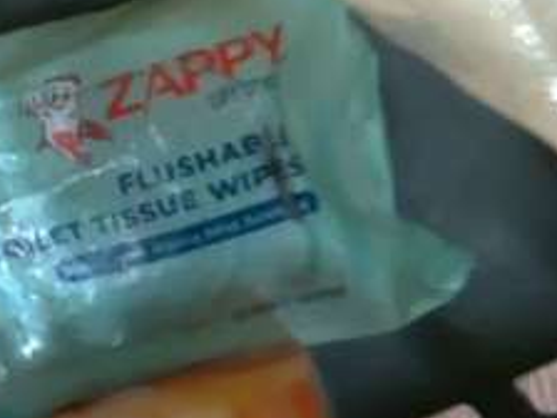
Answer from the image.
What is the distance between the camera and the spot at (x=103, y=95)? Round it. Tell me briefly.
Depth: 5 in.

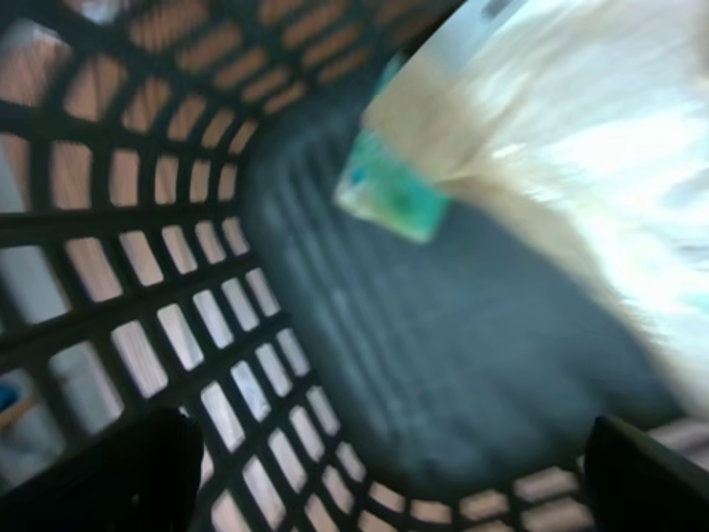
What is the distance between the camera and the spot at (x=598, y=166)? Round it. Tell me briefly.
Depth: 8 in.

